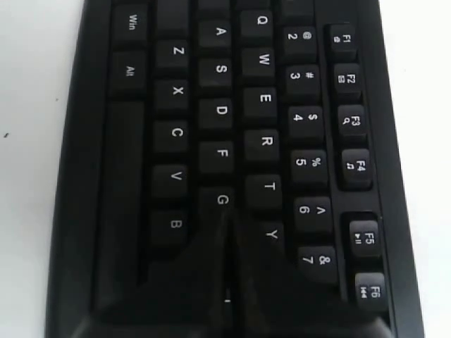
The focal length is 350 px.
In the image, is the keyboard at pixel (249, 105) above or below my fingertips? above
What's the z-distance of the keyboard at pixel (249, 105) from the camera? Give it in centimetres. around 14.9 centimetres
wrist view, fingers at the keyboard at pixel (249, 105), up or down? up
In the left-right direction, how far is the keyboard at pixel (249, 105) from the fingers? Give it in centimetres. right: 1.0 centimetres
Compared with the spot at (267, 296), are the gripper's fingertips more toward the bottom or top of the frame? top
